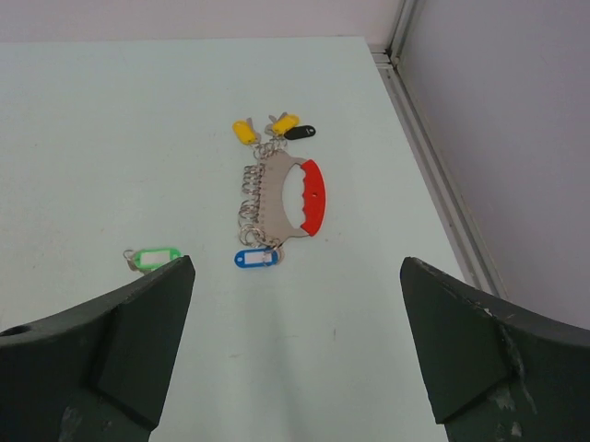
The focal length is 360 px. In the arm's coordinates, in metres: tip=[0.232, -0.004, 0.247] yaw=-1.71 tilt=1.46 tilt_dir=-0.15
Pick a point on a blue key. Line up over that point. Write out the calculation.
Blue key: at (255, 259)
Going straight down, the gripper lands at: (284, 373)
Error right in the picture ~ -0.034 m
Error up in the picture ~ 0.120 m
Picture right, in the arm's axes = (cos(yaw), sin(yaw)) = (cos(-1.71), sin(-1.71)) = (-0.139, -0.990)
Picture up, in the arm's axes = (-sin(yaw), cos(yaw)) = (0.990, -0.139)
Move = error right * picture right + error up * picture up = -0.034 * (-0.139, -0.990) + 0.120 * (0.990, -0.139) = (0.124, 0.017) m
Goal = tip + move = (0.232, -0.004) + (0.124, 0.017) = (0.356, 0.013) m
Distance to move = sqrt(0.124**2 + 0.017**2) = 0.125 m
Lined up to begin with (within 0.02 m)? 0.125 >= 0.02, so no
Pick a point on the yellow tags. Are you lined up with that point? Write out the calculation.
Yellow tags: at (243, 132)
Going straight down, the gripper lands at: (284, 373)
Error right in the picture ~ -0.062 m
Error up in the picture ~ 0.312 m
Picture right, in the arm's axes = (cos(yaw), sin(yaw)) = (cos(-1.71), sin(-1.71)) = (-0.139, -0.990)
Picture up, in the arm's axes = (-sin(yaw), cos(yaw)) = (0.990, -0.139)
Move = error right * picture right + error up * picture up = -0.062 * (-0.139, -0.990) + 0.312 * (0.990, -0.139) = (0.317, 0.018) m
Goal = tip + move = (0.232, -0.004) + (0.317, 0.018) = (0.549, 0.014) m
Distance to move = sqrt(0.317**2 + 0.018**2) = 0.318 m
Lined up (within 0.02 m)? 0.318 >= 0.02, so no
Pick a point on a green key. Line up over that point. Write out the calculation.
Green key: at (155, 257)
Going straight down, the gripper lands at: (284, 373)
Error right in the picture ~ -0.145 m
Error up in the picture ~ 0.118 m
Picture right, in the arm's axes = (cos(yaw), sin(yaw)) = (cos(-1.71), sin(-1.71)) = (-0.139, -0.990)
Picture up, in the arm's axes = (-sin(yaw), cos(yaw)) = (0.990, -0.139)
Move = error right * picture right + error up * picture up = -0.145 * (-0.139, -0.990) + 0.118 * (0.990, -0.139) = (0.137, 0.127) m
Goal = tip + move = (0.232, -0.004) + (0.137, 0.127) = (0.369, 0.123) m
Distance to move = sqrt(0.137**2 + 0.127**2) = 0.187 m
Lined up to begin with (within 0.02 m)? 0.187 >= 0.02, so no
